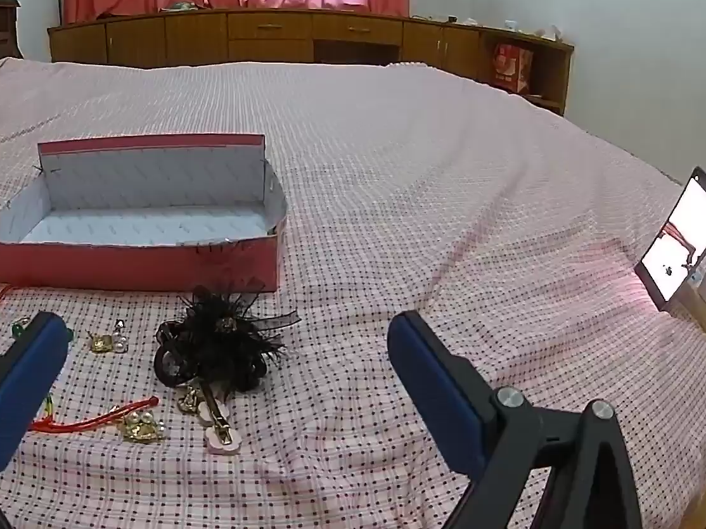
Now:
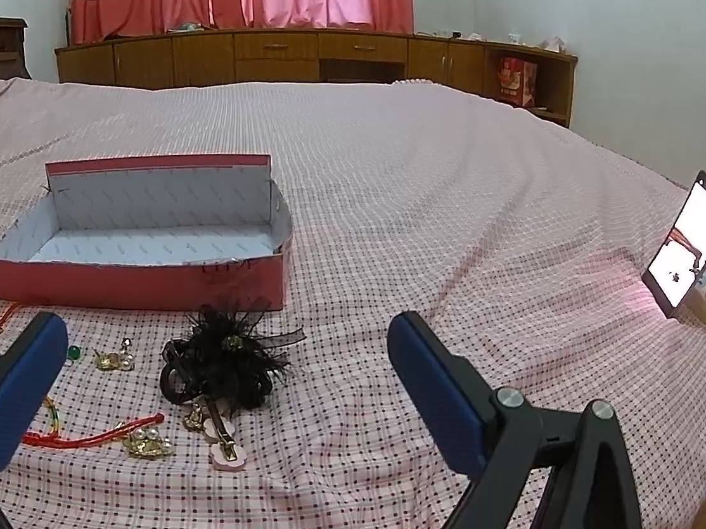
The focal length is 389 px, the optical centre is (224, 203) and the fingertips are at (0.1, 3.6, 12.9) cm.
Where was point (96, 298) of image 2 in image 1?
[88, 279]
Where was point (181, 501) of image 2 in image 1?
[177, 486]
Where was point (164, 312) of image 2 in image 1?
[157, 293]
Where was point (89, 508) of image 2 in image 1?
[85, 494]
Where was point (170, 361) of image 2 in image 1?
[163, 343]
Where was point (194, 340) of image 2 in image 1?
[188, 322]
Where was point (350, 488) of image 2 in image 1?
[345, 472]
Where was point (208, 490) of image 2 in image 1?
[204, 475]
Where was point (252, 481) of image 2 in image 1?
[247, 465]
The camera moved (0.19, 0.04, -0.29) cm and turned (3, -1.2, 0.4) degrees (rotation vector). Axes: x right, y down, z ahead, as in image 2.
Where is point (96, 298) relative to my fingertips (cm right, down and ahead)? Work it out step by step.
In image 1: (88, 279)
Lens distortion: small
With the camera's turn undone = (88, 279) rotated by (-3, 1.2, -0.4) degrees = (96, 301)
Parallax in y = 301 - 298 = 3 px, too small to triangulate
Depth ≈ 30.7 cm
Right of the camera ≈ -10.8 cm
Down from the camera ≈ 7.9 cm
From the fingertips = (right, down, depth) - fingertips = (-10.8, 7.9, 30.7) - (0.1, 3.6, 12.9) = (-10.9, 4.3, 17.8) cm
Would the fingertips close on that exact spot? no
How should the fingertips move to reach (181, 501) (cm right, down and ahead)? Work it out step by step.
In image 1: (177, 486)
Lens distortion: too large to triangulate
Depth ≈ 14.5 cm
Right of the camera ≈ -2.1 cm
Down from the camera ≈ 14.2 cm
From the fingertips = (right, down, depth) - fingertips = (-2.1, 14.2, 14.5) - (0.1, 3.6, 12.9) = (-2.2, 10.6, 1.6) cm
Would the fingertips close on that exact spot? no
